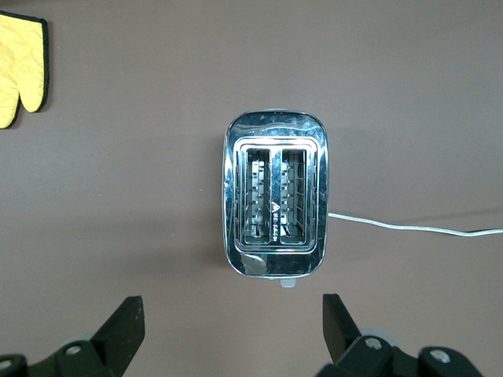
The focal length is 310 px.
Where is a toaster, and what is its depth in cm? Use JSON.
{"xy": [275, 197], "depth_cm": 44.2}
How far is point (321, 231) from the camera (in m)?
0.455
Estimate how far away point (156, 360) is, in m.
0.647
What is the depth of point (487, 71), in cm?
61.0
